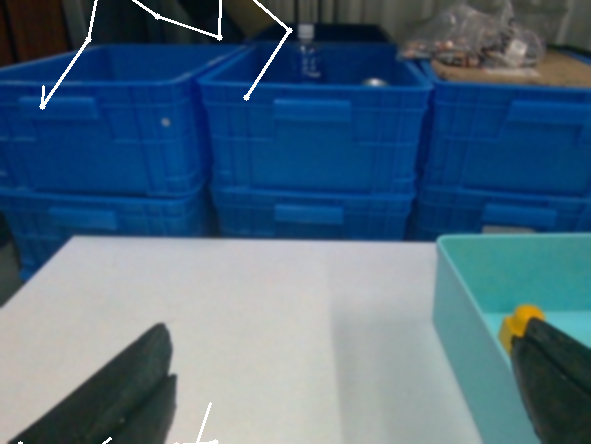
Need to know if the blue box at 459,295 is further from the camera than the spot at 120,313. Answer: No
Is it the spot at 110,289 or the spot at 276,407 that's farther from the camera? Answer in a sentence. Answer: The spot at 110,289 is the farther one.
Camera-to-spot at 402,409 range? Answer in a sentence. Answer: I'd say 14.3 inches.
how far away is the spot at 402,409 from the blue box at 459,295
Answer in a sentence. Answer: The distance is about 4.4 inches.
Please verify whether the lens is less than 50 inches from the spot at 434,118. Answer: Yes
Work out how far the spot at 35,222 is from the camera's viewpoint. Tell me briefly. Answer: 25.9 inches from the camera.
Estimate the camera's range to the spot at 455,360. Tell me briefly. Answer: 15.4 inches or so.
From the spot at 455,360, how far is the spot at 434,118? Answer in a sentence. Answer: That's roughly 14.1 inches.
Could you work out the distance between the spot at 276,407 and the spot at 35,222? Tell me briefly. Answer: About 19.8 inches.
